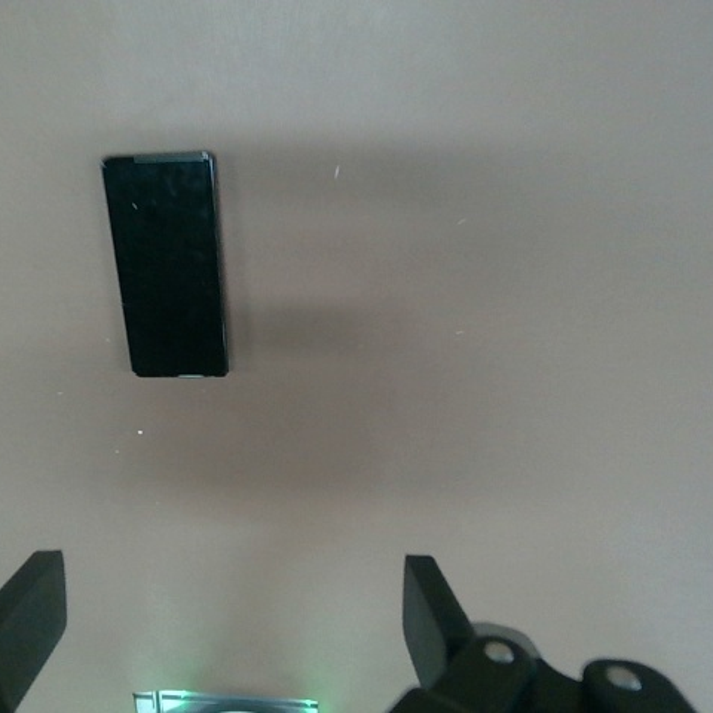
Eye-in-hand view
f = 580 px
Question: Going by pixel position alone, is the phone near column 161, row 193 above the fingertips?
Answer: yes

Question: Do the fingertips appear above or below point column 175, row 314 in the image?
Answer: below

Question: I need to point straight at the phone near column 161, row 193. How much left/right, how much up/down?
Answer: 64 millimeters left; 142 millimeters up

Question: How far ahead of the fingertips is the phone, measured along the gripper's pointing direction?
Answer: 229 millimeters

